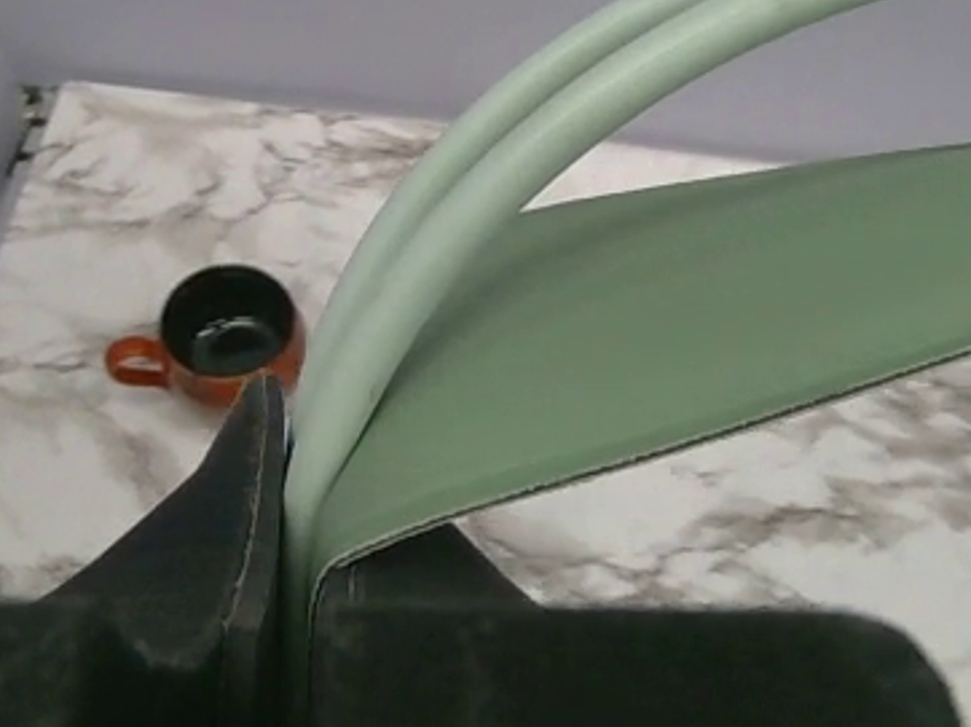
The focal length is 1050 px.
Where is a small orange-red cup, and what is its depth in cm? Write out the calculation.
Pixel: (229, 331)
Edges: (205, 269), (205, 403)
Apparent size = 403 - 269 = 134 px
Real size ~ 7.5 cm
Depth = focal length * real size / apparent size = 1050 * 7.5 / 134 = 58.8 cm
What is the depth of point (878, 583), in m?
0.55
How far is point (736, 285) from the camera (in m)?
0.10
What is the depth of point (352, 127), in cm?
70.4
